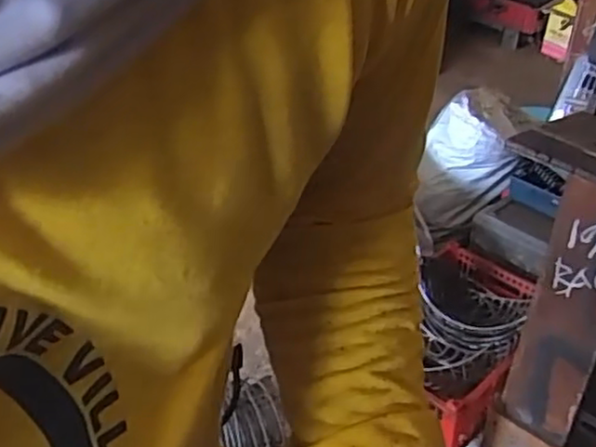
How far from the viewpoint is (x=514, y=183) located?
62.05 inches

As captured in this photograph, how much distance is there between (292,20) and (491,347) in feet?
3.87

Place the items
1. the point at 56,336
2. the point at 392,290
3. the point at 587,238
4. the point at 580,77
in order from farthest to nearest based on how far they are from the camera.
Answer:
the point at 580,77 → the point at 587,238 → the point at 392,290 → the point at 56,336

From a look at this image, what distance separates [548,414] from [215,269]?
1.02 metres

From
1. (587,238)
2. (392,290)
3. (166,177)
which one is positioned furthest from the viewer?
(587,238)

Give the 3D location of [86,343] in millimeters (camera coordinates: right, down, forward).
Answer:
(-73, 41, 243)

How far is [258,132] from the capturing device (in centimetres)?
21.5

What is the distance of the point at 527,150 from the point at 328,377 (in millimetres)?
662

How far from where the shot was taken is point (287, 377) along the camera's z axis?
0.38 m

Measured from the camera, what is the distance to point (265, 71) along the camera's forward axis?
0.20 meters

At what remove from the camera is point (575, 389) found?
1054mm

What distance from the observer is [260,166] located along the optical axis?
0.22 meters

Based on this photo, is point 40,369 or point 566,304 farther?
point 566,304

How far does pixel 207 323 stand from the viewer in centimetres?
25.9

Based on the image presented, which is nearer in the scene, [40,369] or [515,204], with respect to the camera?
[40,369]

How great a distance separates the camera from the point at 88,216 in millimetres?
197

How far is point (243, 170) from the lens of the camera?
0.715ft

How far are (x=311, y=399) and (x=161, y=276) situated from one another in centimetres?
15.8

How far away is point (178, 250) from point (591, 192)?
820 millimetres

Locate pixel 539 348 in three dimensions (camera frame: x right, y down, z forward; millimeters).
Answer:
(380, 195, 1048)

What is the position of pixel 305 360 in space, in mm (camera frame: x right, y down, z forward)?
(4, 72, 363)

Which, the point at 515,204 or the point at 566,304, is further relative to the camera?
the point at 515,204

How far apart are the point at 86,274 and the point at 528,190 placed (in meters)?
1.48
